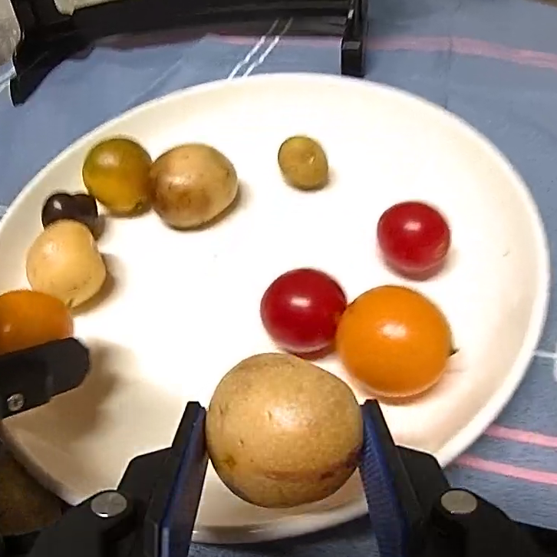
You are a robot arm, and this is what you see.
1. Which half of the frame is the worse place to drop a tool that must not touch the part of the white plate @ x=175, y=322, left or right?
left
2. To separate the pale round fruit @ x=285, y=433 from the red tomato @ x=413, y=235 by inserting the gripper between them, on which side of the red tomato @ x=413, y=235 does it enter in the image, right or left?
left
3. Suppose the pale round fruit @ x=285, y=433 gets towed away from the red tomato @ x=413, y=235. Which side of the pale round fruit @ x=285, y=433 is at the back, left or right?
right
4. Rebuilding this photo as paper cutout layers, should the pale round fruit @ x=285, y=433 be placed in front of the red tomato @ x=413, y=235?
yes
